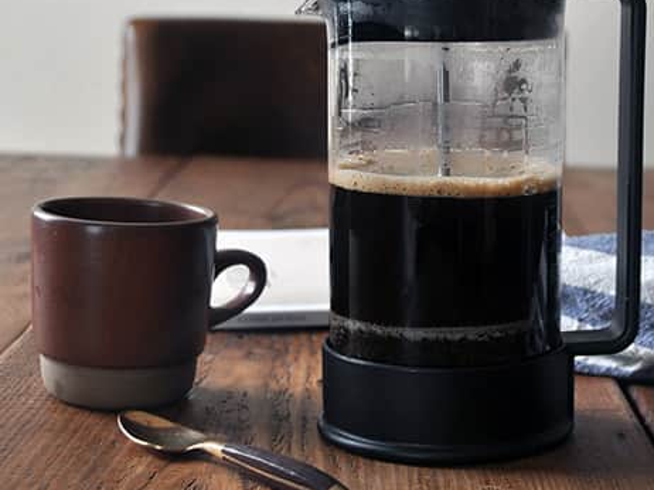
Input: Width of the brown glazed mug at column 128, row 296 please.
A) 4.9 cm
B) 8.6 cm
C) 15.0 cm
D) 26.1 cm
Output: B
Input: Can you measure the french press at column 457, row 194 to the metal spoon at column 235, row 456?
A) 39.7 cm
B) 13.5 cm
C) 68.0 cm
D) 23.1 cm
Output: B
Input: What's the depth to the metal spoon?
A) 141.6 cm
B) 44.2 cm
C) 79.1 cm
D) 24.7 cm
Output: C
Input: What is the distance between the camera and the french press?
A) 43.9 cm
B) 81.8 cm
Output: B
